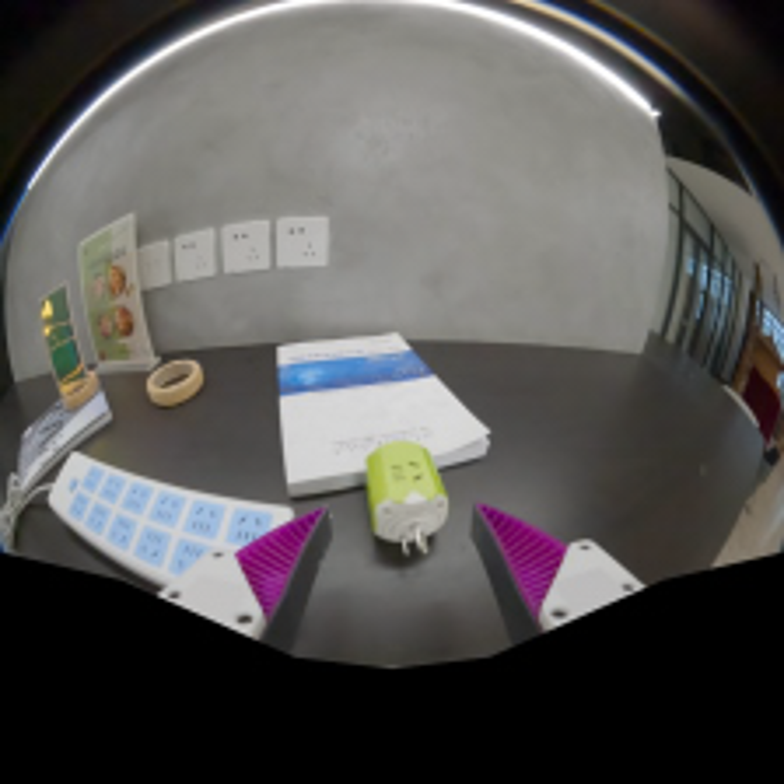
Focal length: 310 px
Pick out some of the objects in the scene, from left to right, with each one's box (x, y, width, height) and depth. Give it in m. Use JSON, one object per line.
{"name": "white wall socket", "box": [136, 242, 36, 48], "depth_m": 0.409}
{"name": "beige tape roll", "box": [147, 360, 56, 46], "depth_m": 0.356}
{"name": "white wall socket", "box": [175, 228, 42, 52], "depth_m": 0.427}
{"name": "white wall socket", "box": [220, 220, 50, 53], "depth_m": 0.446}
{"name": "white paperback book", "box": [276, 332, 214, 165], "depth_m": 0.379}
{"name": "white wall socket", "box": [276, 217, 53, 49], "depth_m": 0.459}
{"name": "green plug adapter", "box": [368, 441, 80, 112], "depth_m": 0.224}

